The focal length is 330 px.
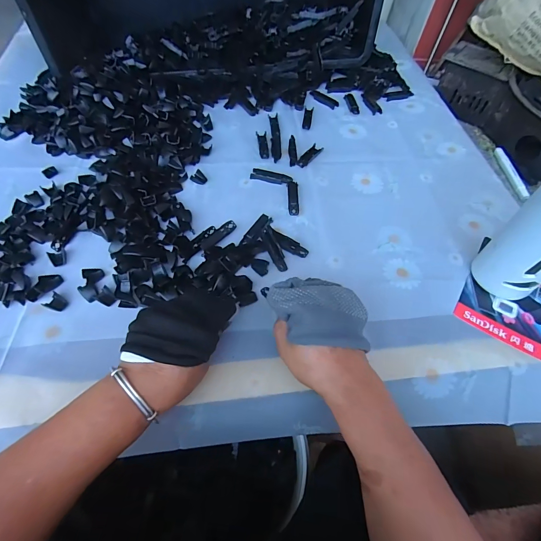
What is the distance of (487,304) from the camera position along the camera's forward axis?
403mm

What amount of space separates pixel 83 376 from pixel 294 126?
1.622 feet

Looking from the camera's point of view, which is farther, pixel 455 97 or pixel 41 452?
pixel 455 97

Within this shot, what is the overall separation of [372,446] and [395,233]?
11.34 inches

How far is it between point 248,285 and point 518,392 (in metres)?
0.324

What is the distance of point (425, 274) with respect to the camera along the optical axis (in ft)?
1.392

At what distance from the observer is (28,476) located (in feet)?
0.770

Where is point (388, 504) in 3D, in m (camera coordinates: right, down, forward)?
(0.096, 0.191, 0.269)

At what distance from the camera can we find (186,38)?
0.631 m

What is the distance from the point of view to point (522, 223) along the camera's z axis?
1.162ft

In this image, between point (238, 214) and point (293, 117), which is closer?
point (238, 214)

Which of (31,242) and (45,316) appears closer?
(45,316)

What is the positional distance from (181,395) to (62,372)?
145mm

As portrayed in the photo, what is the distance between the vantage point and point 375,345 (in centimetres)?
36.7

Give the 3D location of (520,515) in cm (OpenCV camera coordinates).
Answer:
(31.4, 30.7, 41.3)

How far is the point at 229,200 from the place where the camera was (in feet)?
1.603

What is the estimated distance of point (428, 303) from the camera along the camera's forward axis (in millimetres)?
395

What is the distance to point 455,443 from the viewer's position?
0.712 meters

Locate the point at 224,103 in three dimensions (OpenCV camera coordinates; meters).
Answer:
(-0.086, -0.311, 0.614)

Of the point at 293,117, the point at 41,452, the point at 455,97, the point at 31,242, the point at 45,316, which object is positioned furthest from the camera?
the point at 455,97

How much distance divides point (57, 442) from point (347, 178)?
47.7 centimetres

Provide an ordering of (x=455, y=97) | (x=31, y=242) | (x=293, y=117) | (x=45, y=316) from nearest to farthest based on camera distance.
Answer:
(x=45, y=316) < (x=31, y=242) < (x=293, y=117) < (x=455, y=97)

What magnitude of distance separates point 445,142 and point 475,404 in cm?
43.4
